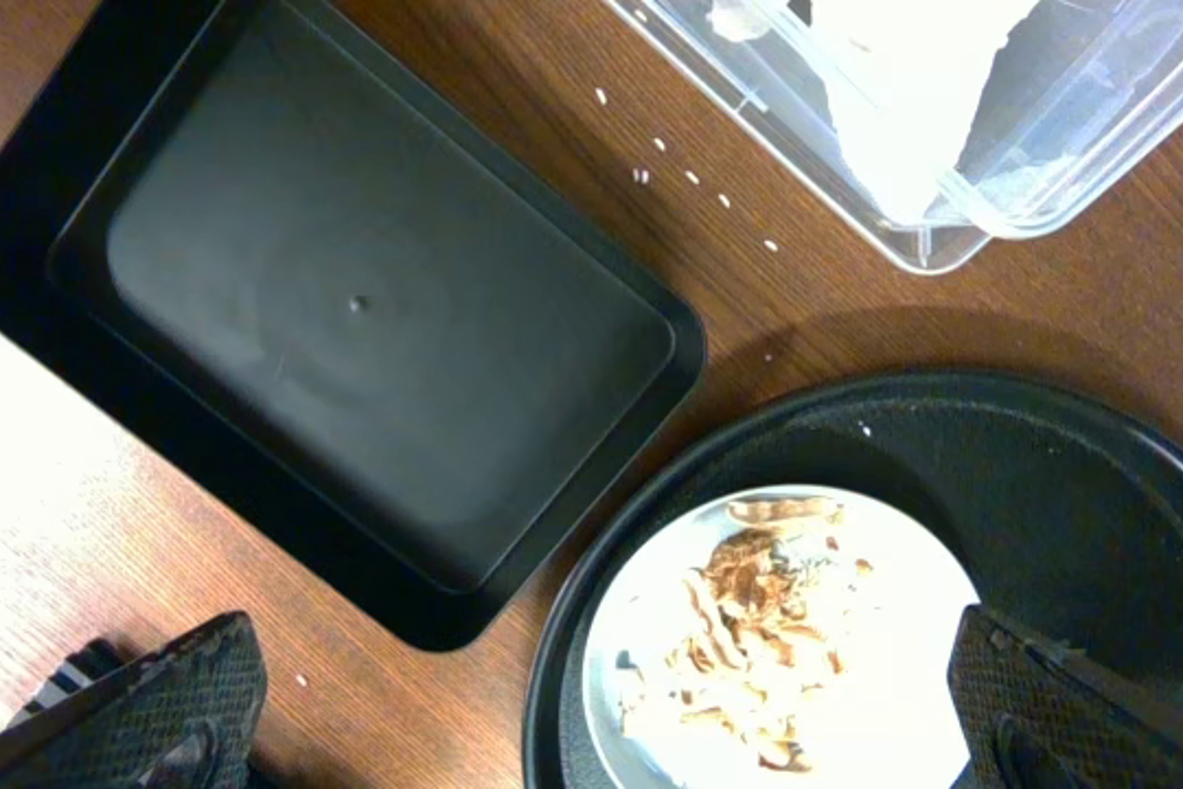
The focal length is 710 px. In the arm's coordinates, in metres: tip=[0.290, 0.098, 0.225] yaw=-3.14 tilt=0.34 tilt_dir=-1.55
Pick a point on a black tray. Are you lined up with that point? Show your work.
Black tray: at (253, 239)
Going straight down, the gripper lands at: (615, 412)
Gap right in the image ~ -0.165 m
Gap up in the image ~ 0.077 m
Image right, in the arm's axes = (cos(yaw), sin(yaw)) = (cos(-3.14), sin(-3.14)) = (-1.000, -0.002)
Image up, in the arm's axes = (-sin(yaw), cos(yaw)) = (0.002, -1.000)
Move = gap right * image right + gap up * image up = -0.165 * (-1.000, -0.002) + 0.077 * (0.002, -1.000) = (0.165, -0.077) m
New position = tip + move = (0.290, 0.098) + (0.165, -0.077) = (0.455, 0.021) m
Distance to move = sqrt(0.165**2 + (-0.077)**2) = 0.182 m
Lined up (within 0.02 m)? 0.182 >= 0.02, so no
